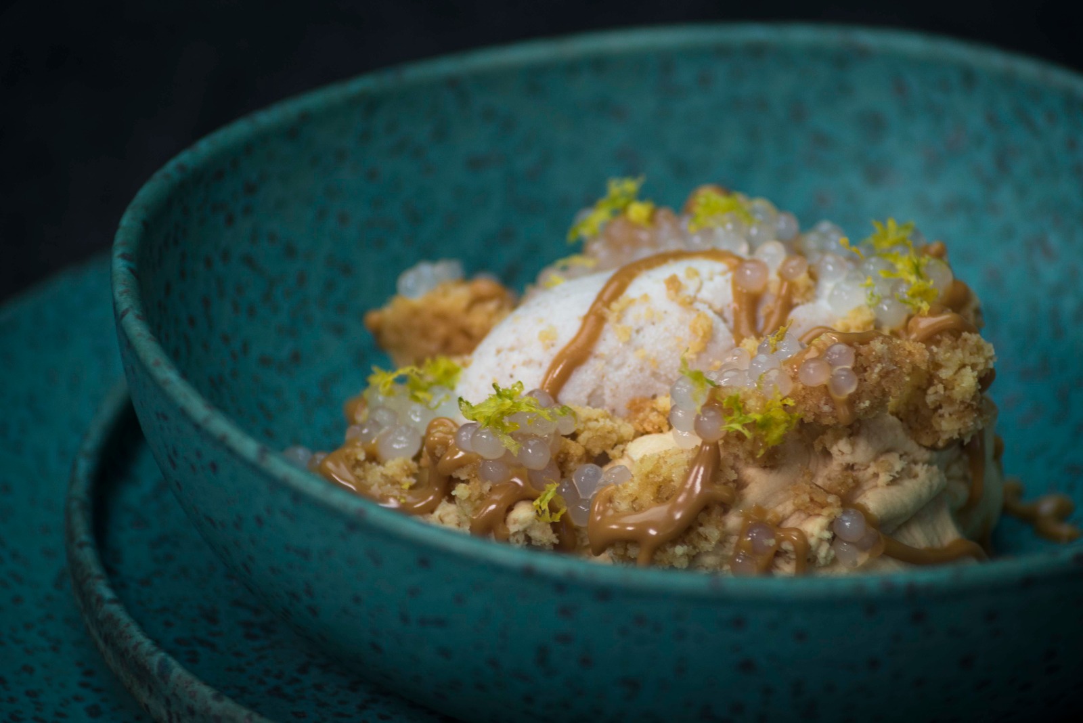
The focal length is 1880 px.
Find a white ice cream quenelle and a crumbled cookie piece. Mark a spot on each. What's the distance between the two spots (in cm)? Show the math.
White ice cream quenelle: at (625, 332), depth ≈ 27.0 cm
Crumbled cookie piece: at (440, 319), depth ≈ 30.7 cm
Offset in the image plane ≈ 2.9 cm
Depth offset = 30.7 - 27.0 = 3.7 cm
Total distance = sqrt(offset in the image plane^2 + depth offset^2) = sqrt(2.9^2 + 3.7^2) = 4.7 cm
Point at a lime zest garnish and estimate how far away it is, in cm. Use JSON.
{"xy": [506, 409], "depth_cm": 25.2}
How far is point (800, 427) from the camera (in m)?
0.26
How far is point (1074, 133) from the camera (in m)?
0.33
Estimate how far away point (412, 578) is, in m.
0.22
